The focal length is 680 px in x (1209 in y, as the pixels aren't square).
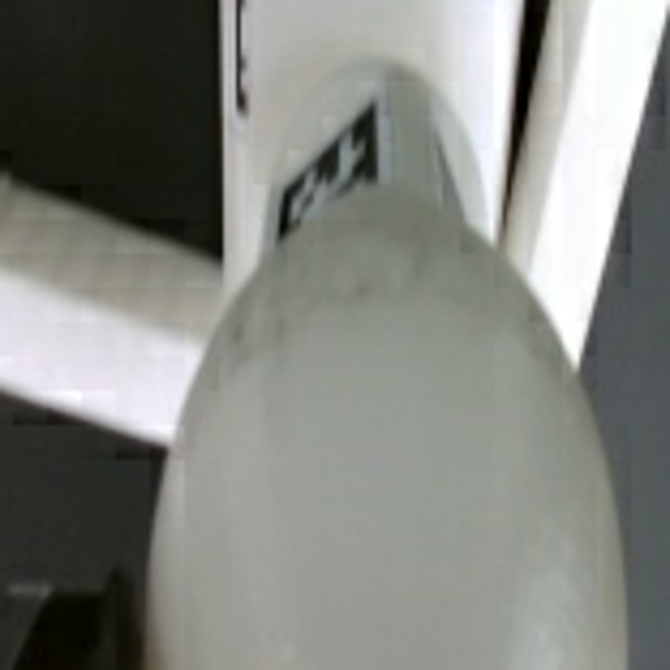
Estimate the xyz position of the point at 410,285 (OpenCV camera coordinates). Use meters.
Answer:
(0.008, -0.003, 0.075)

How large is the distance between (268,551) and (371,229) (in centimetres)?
2.4

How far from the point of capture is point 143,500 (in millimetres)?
249

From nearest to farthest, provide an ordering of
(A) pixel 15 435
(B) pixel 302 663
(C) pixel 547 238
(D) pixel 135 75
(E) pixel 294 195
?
(B) pixel 302 663, (E) pixel 294 195, (C) pixel 547 238, (D) pixel 135 75, (A) pixel 15 435

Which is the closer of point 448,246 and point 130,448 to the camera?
point 448,246

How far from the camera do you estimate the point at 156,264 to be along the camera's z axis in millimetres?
215

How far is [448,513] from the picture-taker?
68 millimetres

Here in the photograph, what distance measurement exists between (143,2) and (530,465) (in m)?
0.164

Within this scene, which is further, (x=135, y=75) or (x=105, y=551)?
(x=105, y=551)

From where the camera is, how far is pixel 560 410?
75mm

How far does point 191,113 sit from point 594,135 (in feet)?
0.389

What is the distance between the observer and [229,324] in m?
0.082

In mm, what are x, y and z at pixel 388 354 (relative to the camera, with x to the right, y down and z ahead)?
(6, 1, 72)

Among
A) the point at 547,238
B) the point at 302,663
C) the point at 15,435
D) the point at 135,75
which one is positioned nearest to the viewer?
the point at 302,663

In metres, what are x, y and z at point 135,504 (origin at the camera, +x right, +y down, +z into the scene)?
(-0.070, 0.033, 0.249)

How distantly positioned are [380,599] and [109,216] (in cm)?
17.5

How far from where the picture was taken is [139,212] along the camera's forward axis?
0.220 meters

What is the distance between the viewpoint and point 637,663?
10.39 inches

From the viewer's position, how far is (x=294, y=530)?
7.0cm

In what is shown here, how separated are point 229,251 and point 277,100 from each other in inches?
2.89

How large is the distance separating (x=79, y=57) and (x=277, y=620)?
166 millimetres

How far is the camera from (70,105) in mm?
211

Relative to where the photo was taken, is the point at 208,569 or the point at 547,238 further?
the point at 547,238
